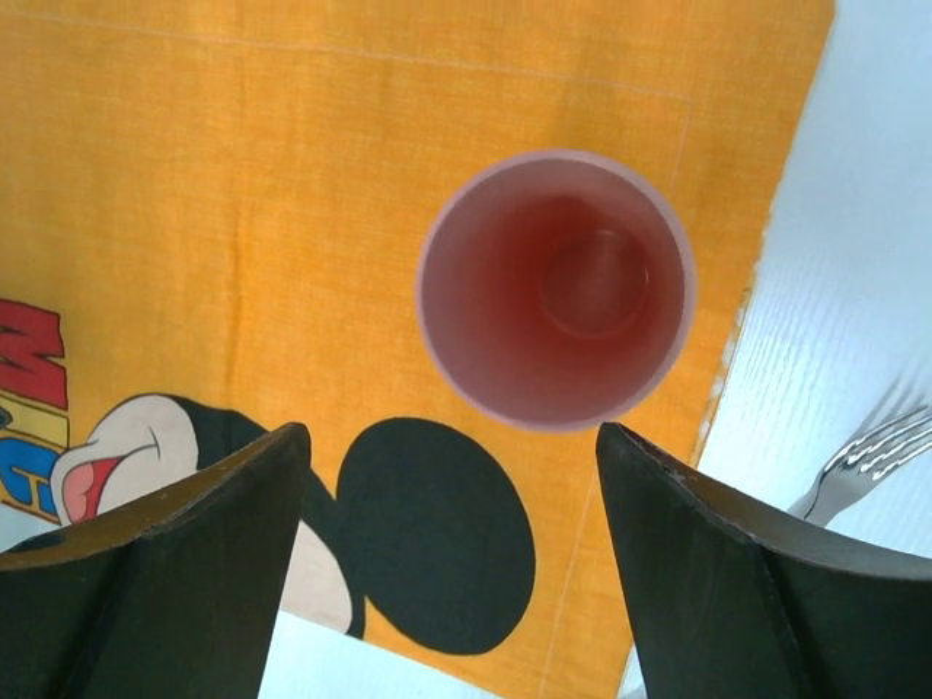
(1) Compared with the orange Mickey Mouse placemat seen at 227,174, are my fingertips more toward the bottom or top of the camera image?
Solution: The fingertips are closer to the bottom edge than the orange Mickey Mouse placemat seen at 227,174.
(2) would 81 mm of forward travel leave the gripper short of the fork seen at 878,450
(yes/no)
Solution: No
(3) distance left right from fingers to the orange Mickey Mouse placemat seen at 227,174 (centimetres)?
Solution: 13.6 cm left, more or less.
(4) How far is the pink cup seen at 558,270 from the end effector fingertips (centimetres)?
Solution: About 16.2 cm.
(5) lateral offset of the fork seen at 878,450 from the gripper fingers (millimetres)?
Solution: It comes to 208 mm right.
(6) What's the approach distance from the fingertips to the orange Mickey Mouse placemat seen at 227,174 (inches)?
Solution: Looks like 8.5 in.
